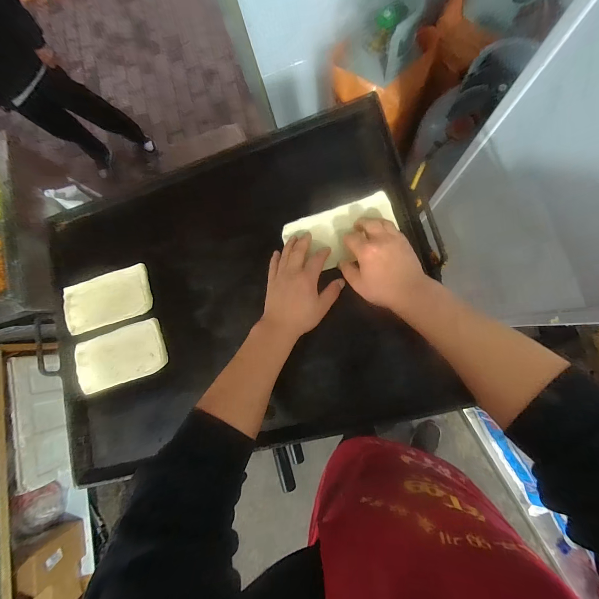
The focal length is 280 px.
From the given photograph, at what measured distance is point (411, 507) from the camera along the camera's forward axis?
0.34 metres

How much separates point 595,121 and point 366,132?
292 millimetres

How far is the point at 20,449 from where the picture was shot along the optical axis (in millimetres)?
1086

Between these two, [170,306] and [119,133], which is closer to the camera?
[170,306]

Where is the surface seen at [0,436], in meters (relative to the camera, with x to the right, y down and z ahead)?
(-1.087, 0.498, 1.035)

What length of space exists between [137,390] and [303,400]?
30.3 cm

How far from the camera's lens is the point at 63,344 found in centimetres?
53.2

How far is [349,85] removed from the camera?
899mm

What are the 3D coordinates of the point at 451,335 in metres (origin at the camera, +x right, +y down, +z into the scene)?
(0.159, 0.037, 0.299)

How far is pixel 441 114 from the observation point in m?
0.88

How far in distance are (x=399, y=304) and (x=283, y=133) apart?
367mm

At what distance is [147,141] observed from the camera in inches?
83.16

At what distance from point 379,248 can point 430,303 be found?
0.305 ft

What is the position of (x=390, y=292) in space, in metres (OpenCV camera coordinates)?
(0.110, -0.008, 0.345)

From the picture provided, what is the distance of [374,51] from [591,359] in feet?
3.19

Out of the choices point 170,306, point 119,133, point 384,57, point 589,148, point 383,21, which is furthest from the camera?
point 119,133

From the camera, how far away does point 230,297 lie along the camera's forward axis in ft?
1.63

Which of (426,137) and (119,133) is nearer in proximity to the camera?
(426,137)

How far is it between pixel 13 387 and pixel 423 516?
4.804 ft

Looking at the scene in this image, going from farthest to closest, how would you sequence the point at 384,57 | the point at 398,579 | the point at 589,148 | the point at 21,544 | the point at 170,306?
the point at 21,544
the point at 384,57
the point at 170,306
the point at 589,148
the point at 398,579

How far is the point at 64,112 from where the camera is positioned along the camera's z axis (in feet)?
5.57

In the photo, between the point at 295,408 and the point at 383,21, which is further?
the point at 383,21

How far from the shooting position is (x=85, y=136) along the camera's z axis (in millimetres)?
1916
